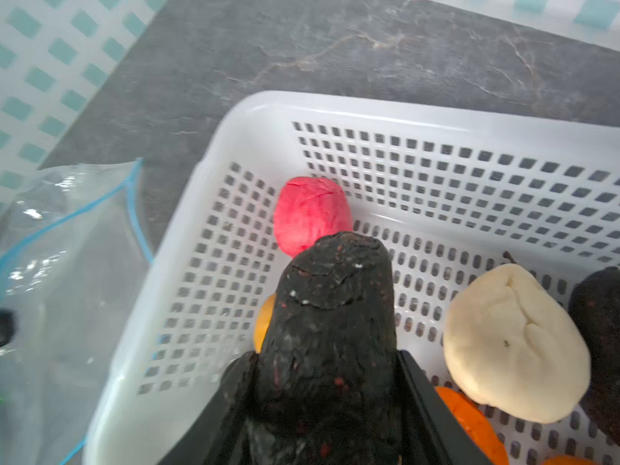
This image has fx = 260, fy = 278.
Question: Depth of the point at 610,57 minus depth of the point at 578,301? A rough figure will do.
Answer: Approx. 50 mm

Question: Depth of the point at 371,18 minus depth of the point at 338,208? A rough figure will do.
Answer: Approx. 103 mm

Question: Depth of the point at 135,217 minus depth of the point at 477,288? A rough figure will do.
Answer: Approx. 198 mm

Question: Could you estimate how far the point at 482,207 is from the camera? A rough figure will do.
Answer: Approx. 176 mm

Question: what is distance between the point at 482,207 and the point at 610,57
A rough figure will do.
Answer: Approx. 190 mm

